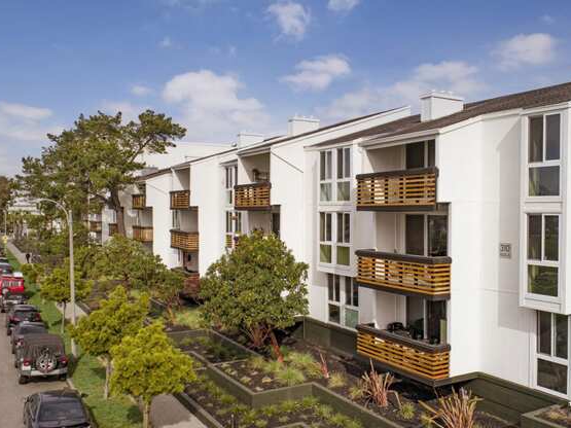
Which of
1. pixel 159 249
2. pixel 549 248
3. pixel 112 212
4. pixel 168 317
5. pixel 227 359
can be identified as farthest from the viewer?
pixel 112 212

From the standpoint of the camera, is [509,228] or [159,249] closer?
[509,228]

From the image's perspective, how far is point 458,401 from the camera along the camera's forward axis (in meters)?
13.1

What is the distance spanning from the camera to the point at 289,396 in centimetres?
1648

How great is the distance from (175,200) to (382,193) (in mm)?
21203

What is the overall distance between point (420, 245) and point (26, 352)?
14.1 meters

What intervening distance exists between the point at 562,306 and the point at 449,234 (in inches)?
137

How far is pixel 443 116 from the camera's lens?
1990 centimetres

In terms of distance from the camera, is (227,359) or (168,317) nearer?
(227,359)

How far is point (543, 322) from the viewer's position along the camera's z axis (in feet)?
44.8

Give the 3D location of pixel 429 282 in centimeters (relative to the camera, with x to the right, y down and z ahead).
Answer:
(405, 192, 1464)

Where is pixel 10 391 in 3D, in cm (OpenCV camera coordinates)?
(-935, 604, 1794)

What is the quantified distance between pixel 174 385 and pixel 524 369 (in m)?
9.26

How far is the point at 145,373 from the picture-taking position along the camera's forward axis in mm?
12975

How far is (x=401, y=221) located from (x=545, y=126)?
601 centimetres

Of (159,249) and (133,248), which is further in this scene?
(159,249)

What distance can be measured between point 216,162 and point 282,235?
9.94 m

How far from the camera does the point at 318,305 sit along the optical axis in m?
22.4

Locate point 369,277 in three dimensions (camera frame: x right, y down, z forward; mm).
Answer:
(2728, 2045, 16852)

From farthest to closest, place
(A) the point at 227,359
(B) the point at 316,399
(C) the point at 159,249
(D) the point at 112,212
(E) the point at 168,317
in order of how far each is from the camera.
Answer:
(D) the point at 112,212 > (C) the point at 159,249 > (E) the point at 168,317 > (A) the point at 227,359 > (B) the point at 316,399

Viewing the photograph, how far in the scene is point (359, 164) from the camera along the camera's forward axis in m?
19.5

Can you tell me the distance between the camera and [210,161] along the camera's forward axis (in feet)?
103

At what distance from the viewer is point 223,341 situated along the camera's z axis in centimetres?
2245
